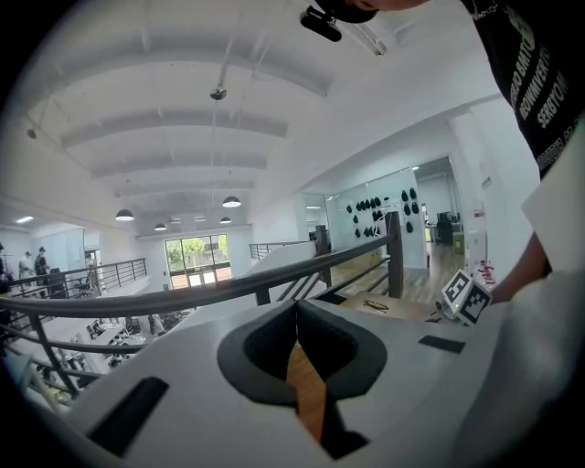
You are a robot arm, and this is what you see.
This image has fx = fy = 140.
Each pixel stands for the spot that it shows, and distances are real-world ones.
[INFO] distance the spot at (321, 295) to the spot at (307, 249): 1.8 meters
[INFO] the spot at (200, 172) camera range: 3.7 meters
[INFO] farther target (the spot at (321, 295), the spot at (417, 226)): The spot at (417, 226)
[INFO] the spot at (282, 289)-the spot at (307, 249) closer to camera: The spot at (282, 289)
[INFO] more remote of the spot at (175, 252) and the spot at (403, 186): The spot at (175, 252)
